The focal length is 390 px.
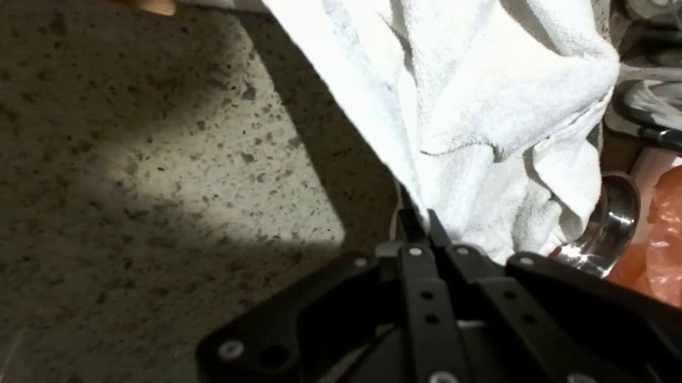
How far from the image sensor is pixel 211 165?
0.738 ft

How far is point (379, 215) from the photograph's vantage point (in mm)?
286

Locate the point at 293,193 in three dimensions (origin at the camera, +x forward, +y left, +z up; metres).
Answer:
(0.253, 0.032, -0.001)

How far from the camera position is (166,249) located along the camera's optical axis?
0.234 m

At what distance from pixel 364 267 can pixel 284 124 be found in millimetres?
138

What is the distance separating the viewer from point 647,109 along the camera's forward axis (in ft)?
1.002

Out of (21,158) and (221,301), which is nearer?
(21,158)

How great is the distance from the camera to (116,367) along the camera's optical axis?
0.250 m

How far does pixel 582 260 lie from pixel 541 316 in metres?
0.337

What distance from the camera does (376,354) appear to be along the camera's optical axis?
3.41 inches

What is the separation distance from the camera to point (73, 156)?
0.196 m

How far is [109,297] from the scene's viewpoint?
0.231 meters

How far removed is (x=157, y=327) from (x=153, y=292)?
2.8 cm

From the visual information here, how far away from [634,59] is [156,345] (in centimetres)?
42.7

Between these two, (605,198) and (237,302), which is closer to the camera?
(237,302)

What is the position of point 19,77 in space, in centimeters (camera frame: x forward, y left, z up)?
(17.7, 14.6, 5.2)

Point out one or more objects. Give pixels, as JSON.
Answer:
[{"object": "white towel", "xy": [495, 96]}]
